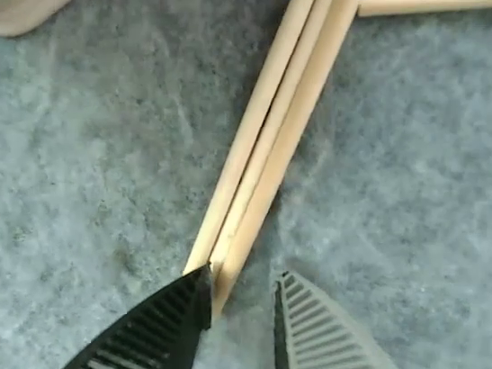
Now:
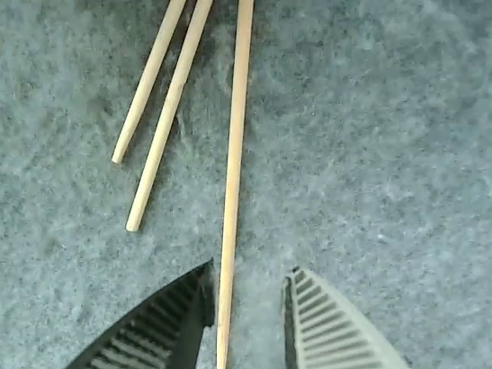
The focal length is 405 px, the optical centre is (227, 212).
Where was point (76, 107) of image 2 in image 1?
[86, 261]
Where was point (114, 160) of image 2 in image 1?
hidden
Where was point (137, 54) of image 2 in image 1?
[171, 198]
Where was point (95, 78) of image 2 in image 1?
[113, 226]
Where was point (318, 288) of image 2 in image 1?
on the gripper
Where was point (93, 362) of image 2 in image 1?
on the gripper
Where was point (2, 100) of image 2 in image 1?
out of view
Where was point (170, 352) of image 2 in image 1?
on the gripper
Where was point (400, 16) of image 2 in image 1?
out of view
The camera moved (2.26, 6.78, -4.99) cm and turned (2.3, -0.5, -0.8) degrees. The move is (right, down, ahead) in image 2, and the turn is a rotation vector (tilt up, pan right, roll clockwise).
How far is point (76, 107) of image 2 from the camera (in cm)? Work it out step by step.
In image 1: (86, 261)
Lens distortion: small
With the camera's turn undone = (86, 261) rotated by (-2.3, 0.5, 0.8) degrees = (88, 275)
Disparity in y = 275 − 107 = 168 px
Pixels from centre = 275 − 212 = 63 px
Depth = (focal length × move down − pixels from centre × move ahead) / disparity = (405 × 6.78 − 63 × (-4.99)) / 168 = (2745.9 − (-314.37)) / 168 = 3060.27 / 168 = 18.2 cm
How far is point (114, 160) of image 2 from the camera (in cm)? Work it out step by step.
In image 1: hidden, so can't triangulate
Estimated depth ≈ 18.0 cm
